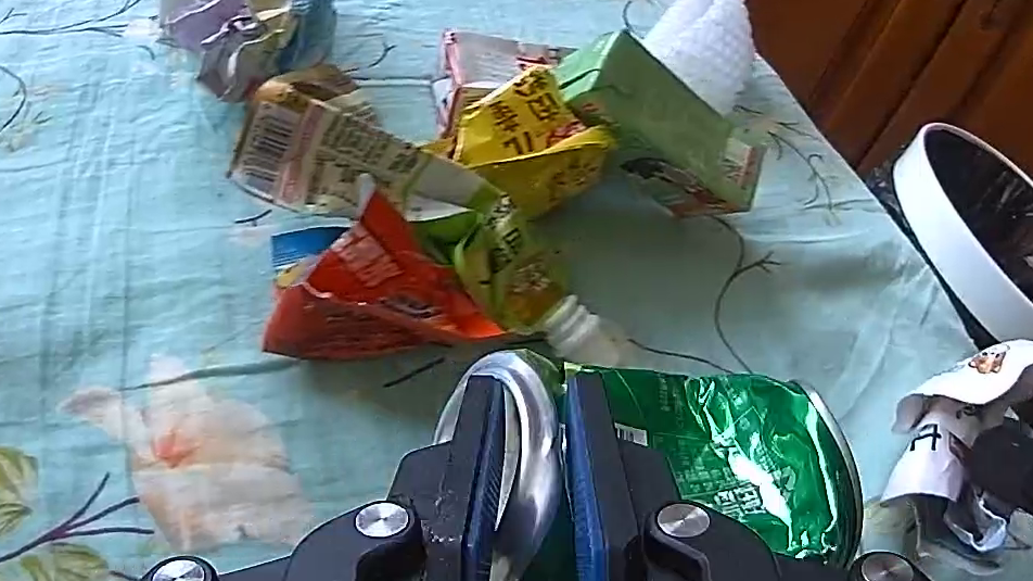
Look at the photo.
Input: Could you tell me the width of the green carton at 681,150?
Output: 42 millimetres
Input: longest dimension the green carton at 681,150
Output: 91 millimetres
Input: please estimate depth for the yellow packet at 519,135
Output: 237 millimetres
